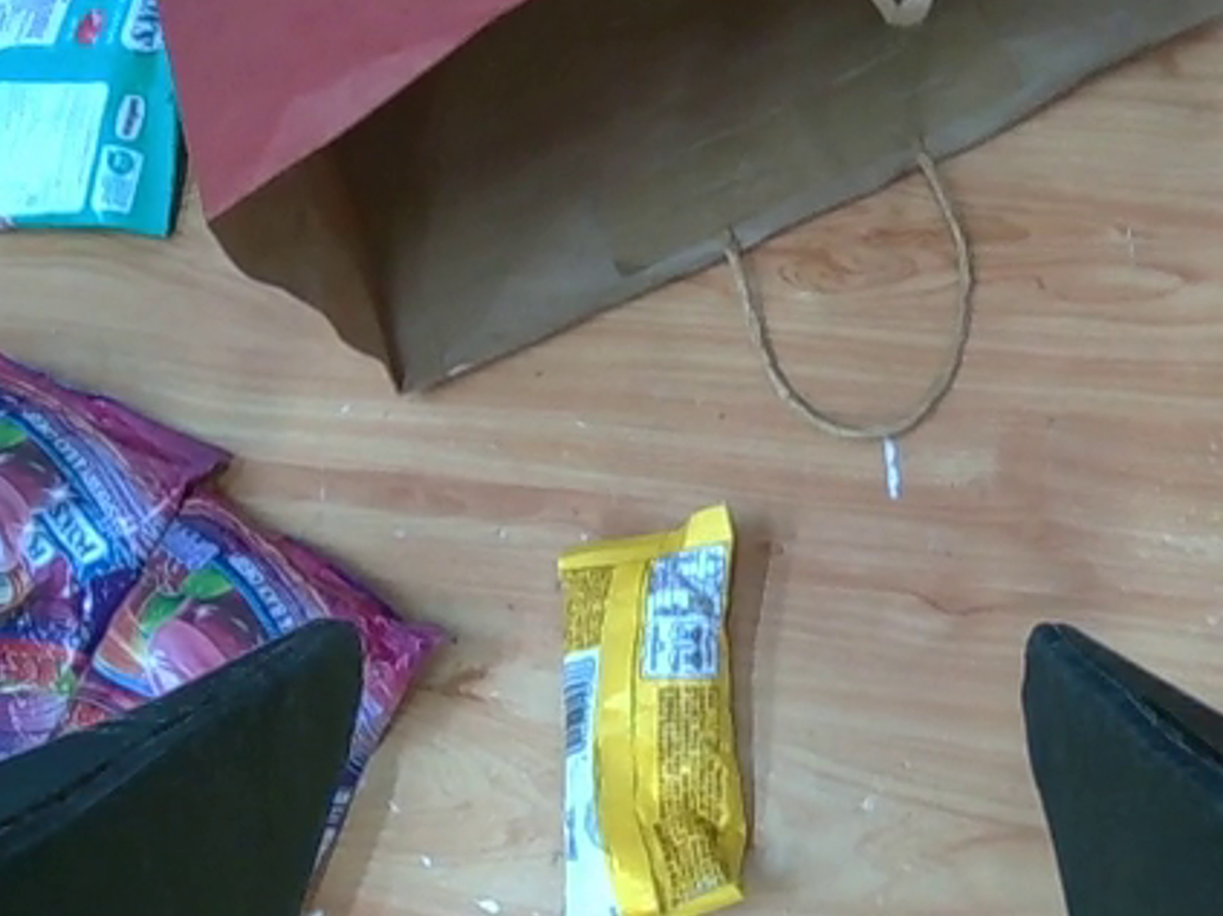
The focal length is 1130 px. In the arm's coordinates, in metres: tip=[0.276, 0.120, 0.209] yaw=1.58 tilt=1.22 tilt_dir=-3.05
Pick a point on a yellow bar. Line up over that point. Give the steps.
Yellow bar: pixel (649, 726)
Spot straight below the gripper: (867, 790)
Error right in the picture ≈ -0.060 m
Error up in the picture ≈ 0.017 m
Picture right, in the arm's axes = (cos(yaw), sin(yaw)) = (cos(1.58), sin(1.58)) = (-0.009, 1.000)
Picture up, in the arm's axes = (-sin(yaw), cos(yaw)) = (-1.000, -0.009)
Move = error right · picture right + error up · picture up = -0.060 · (-0.009, 1.000) + 0.017 · (-1.000, -0.009) = (-0.016, -0.060) m
Target = tip + move = (0.276, 0.120) + (-0.016, -0.060) = (0.260, 0.060) m
Length of the move = √((-0.016)² + (-0.060)²) = 0.062 m
Lined up before moving (within 0.02 m)? 0.062 ≥ 0.02, so no
